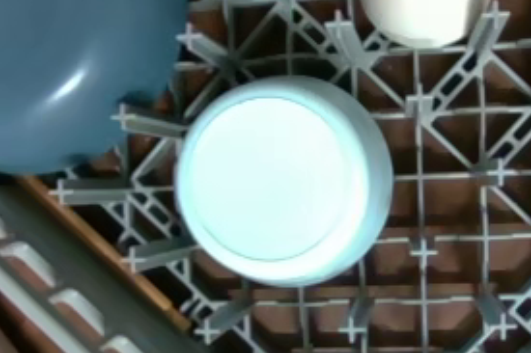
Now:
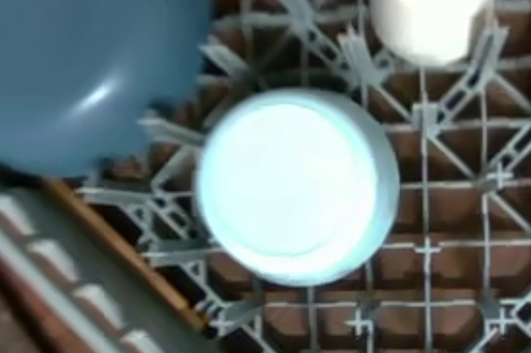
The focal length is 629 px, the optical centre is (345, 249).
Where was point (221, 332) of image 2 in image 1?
[207, 339]
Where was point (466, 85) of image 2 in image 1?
[463, 69]
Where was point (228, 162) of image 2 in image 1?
[211, 161]
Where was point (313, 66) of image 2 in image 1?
[299, 51]
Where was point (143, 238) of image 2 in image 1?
[124, 235]
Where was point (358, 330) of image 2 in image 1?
[351, 337]
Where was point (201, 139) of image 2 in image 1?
[182, 132]
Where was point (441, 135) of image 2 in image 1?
[436, 123]
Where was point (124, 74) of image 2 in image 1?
[95, 67]
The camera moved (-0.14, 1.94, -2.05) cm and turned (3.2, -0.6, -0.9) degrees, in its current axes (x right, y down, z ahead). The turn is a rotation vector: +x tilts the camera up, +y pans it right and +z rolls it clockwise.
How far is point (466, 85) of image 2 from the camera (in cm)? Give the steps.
Same point in image 1: (463, 69)
Lens distortion: small
With the camera's turn undone = (463, 69) rotated by (-3.2, 0.6, 0.9) degrees = (471, 108)
Disparity in y = 108 - 85 = 23 px
Pixels from centre = 108 - 249 = -141 px
Depth = (focal length * move down - pixels from centre * move ahead) / disparity = (629 * 1.94 - (-141) * (-2.05)) / 23 = (1220.26 - 289.05) / 23 = 931.21 / 23 = 40.5 cm
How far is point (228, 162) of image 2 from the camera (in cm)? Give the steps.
Same point in image 1: (211, 161)
Lens distortion: small
With the camera's turn undone = (211, 161) rotated by (-3.2, 0.6, 0.9) degrees = (220, 195)
Disparity in y = 195 - 162 = 33 px
Pixels from centre = 195 - 249 = -54 px
Depth = (focal length * move down - pixels from centre * move ahead) / disparity = (629 * 1.94 - (-54) * (-2.05)) / 33 = (1220.26 - 110.7) / 33 = 1109.56 / 33 = 33.6 cm
